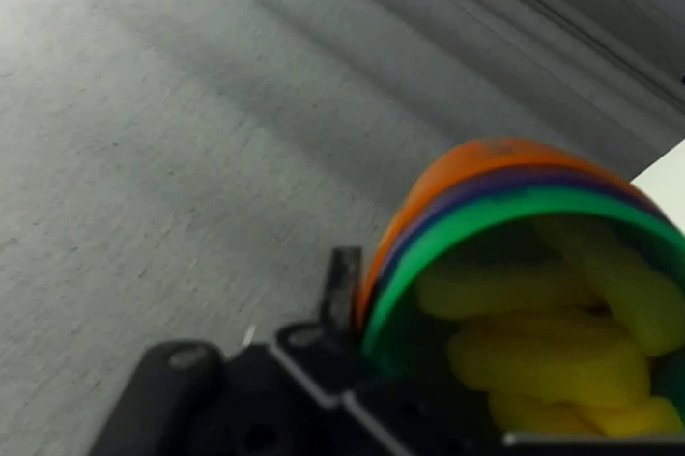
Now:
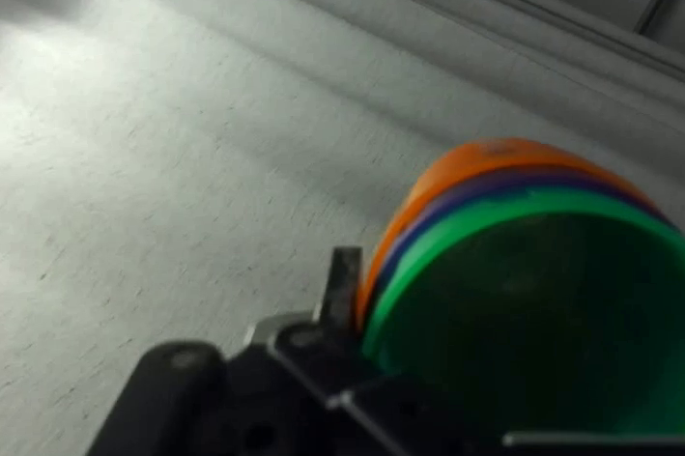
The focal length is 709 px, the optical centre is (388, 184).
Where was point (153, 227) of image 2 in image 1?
[10, 87]
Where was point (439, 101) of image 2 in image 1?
[333, 9]
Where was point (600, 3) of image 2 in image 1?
out of view
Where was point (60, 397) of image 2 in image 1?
out of view
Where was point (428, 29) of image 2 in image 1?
out of view
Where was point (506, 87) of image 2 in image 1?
[402, 7]
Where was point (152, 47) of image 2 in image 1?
out of view
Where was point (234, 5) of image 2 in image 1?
out of view
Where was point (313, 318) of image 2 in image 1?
on the gripper
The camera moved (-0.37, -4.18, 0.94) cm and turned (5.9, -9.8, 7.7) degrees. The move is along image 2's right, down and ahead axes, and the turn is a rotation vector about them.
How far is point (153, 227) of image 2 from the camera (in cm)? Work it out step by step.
Same point in image 1: (10, 87)
Lens distortion: small
Without the rotation = (10, 87) rotated by (-5.9, 9.8, -7.7) degrees = (151, 205)
Shift in y = 205 - 227 = -22 px
Pixels from centre = 205 - 184 = 21 px
Depth = (focal length * move down - pixels from centre * move ahead) / shift = (709 * (-4.18) - 21 * 0.94) / (-22) = (-2963.62 - 19.74) / (-22) = -2983.36 / (-22) = 135.6 cm
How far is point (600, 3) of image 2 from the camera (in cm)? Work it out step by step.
Same point in image 1: out of view, so can't triangulate
Depth by eye ~ 305.9 cm
